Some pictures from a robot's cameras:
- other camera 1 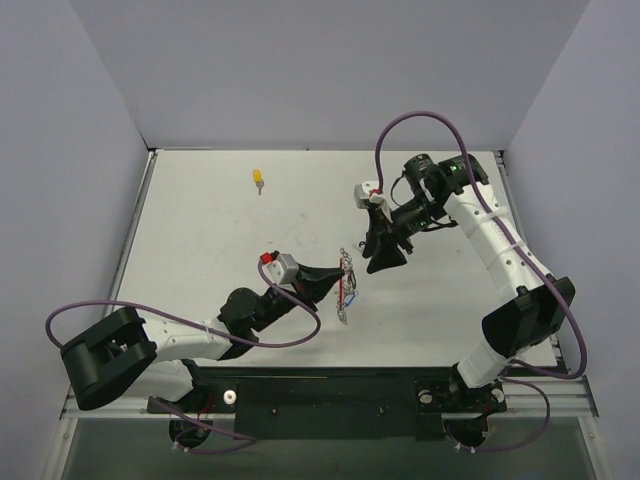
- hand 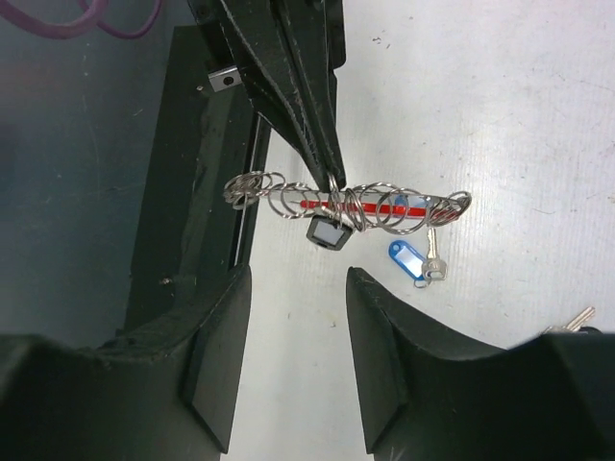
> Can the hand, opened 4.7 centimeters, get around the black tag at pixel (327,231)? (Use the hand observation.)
Yes
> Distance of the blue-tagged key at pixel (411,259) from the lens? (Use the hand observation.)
About 38.1 centimeters
